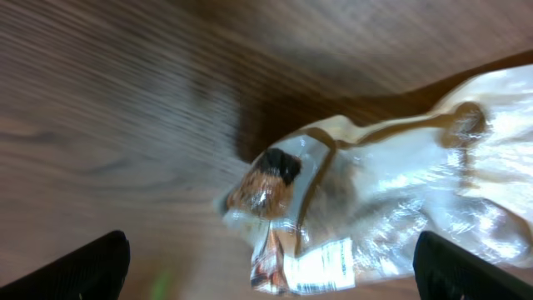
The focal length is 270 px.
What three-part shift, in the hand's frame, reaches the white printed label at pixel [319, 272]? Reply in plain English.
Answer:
3 centimetres right, 4 centimetres down and 3 centimetres forward to reach the white printed label at pixel [319, 272].
